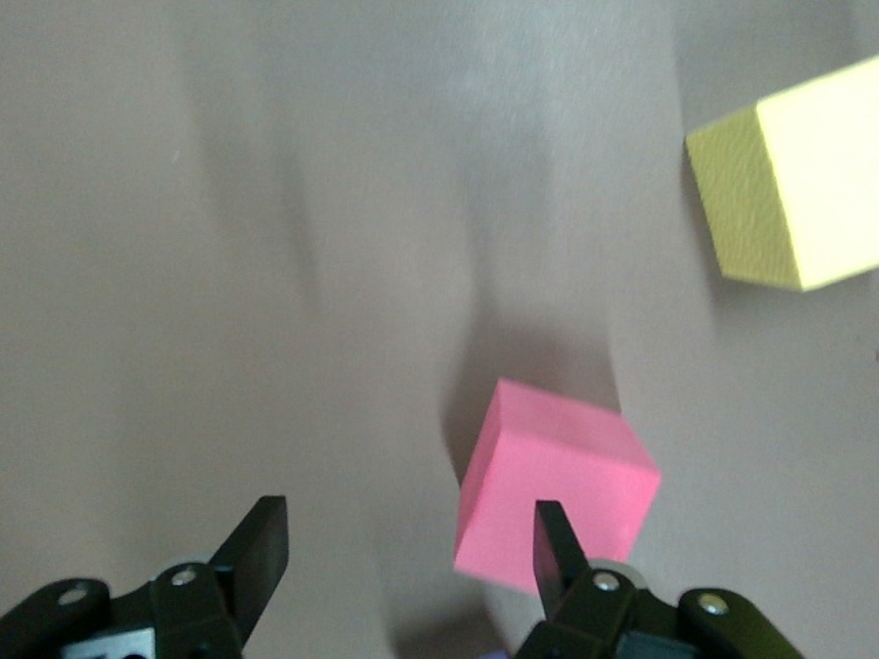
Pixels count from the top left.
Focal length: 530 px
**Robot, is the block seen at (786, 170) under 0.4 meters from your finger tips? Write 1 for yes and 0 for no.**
1

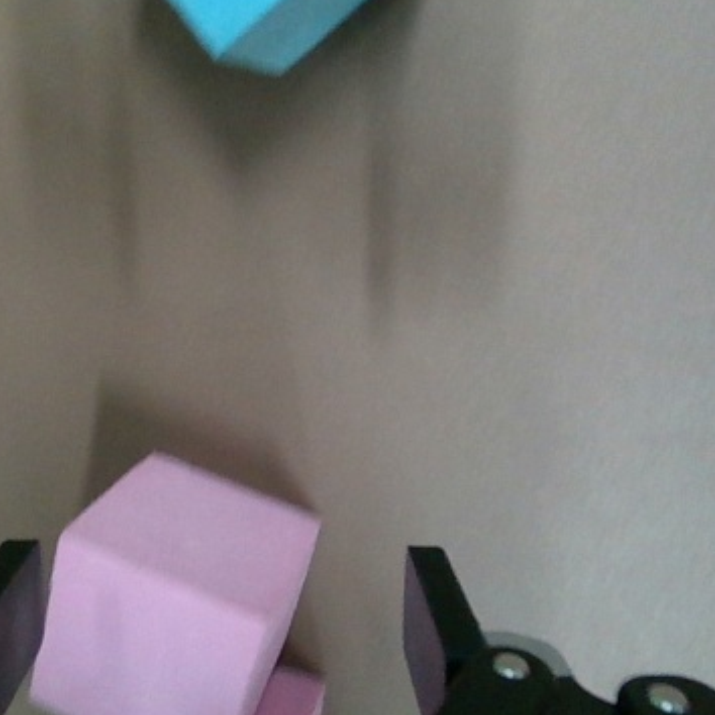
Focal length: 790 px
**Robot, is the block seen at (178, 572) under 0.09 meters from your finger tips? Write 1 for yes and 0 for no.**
1

